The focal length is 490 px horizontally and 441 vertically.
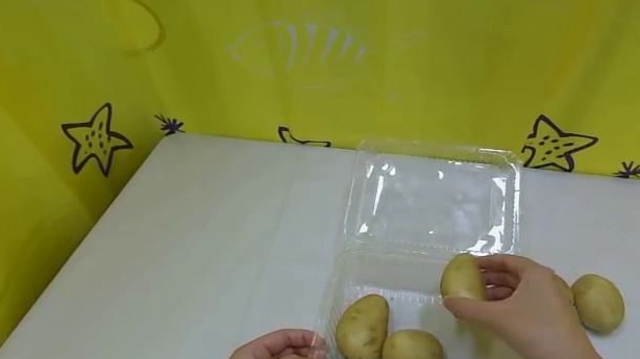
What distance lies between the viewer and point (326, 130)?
0.642 meters

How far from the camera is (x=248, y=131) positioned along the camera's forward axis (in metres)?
0.678

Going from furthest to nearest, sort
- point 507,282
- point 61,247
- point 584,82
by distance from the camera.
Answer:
point 61,247 → point 584,82 → point 507,282

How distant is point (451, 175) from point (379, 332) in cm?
19.6

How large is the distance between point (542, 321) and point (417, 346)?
122 mm

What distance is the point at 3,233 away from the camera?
51.7 centimetres

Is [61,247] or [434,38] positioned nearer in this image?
[434,38]

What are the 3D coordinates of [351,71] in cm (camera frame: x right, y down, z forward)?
(3.6, -13.6, 55.4)

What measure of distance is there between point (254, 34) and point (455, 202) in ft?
0.959

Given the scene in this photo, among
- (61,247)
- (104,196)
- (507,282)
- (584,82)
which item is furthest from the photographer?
(104,196)

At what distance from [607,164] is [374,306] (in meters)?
0.351

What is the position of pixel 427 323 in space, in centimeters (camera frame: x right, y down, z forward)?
(10.3, 15.4, 46.4)

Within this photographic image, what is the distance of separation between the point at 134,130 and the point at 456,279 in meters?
0.493

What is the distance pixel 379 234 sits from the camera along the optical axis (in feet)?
1.663

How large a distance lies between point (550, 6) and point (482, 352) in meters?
0.359

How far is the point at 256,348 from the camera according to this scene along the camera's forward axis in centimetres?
41.0

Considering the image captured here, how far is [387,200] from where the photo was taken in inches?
20.27

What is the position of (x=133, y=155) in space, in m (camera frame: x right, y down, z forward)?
(-0.251, -0.036, 0.704)

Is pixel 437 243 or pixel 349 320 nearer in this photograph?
pixel 349 320

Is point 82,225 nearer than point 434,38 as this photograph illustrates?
No

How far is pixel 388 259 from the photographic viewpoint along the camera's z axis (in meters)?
0.505

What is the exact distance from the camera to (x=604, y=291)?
43.3 cm

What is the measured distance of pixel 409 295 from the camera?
1.591 feet
